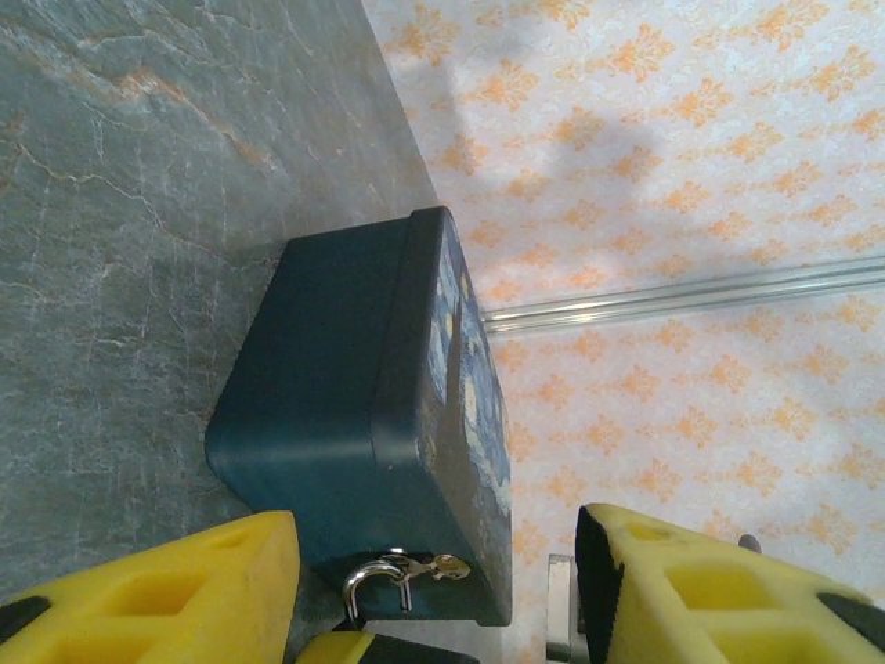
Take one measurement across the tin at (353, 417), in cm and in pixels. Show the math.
Physical size ≈ 17.6 cm
Edges: (336, 231), (372, 618)
Apparent size = √((372 - 336)² + (618 - 231)²) = 389 px
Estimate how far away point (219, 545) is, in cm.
7.7
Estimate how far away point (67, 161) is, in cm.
13.9
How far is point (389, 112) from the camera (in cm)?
45.6
